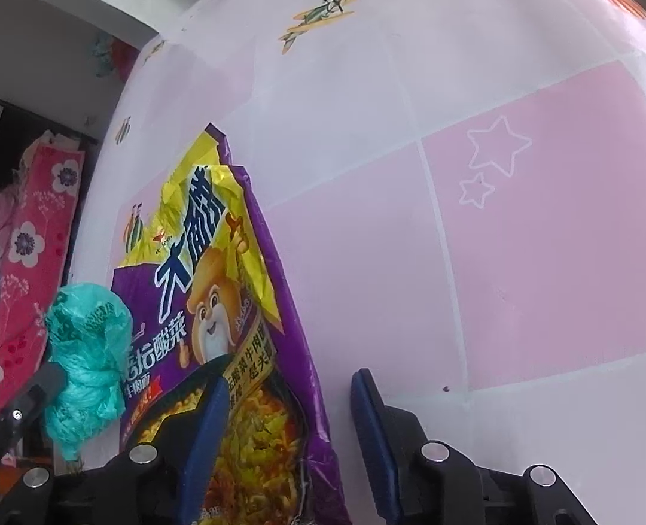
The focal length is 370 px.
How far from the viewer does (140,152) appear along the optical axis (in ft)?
1.100

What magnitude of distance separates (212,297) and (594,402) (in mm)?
156

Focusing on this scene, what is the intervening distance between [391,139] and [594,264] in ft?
0.306

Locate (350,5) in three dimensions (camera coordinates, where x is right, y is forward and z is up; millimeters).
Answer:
(21, 197, 168)

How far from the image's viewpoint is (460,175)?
4.81 inches

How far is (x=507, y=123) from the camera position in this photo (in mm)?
116

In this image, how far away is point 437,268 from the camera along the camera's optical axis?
0.118m

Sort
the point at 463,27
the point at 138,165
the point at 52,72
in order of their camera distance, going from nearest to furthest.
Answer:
the point at 463,27, the point at 138,165, the point at 52,72

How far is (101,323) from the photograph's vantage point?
0.160 meters

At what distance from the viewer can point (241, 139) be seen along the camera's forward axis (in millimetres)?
218

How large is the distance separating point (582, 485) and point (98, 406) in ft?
0.728

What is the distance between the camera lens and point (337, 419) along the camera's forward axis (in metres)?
0.122

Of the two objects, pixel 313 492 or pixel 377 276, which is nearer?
pixel 313 492

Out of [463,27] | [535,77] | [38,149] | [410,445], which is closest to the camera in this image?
[410,445]

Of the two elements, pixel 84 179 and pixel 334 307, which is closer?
pixel 334 307

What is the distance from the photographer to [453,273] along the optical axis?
11.4cm

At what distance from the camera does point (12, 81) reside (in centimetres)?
133.7

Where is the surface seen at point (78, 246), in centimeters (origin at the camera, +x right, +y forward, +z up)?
(-29.8, 37.8, 2.6)

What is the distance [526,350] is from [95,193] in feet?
1.553

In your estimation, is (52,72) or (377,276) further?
(52,72)

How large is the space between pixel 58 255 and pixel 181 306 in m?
2.025

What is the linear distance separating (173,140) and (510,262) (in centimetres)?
28.4

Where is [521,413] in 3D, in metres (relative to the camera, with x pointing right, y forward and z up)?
(0.058, 0.087, -0.041)
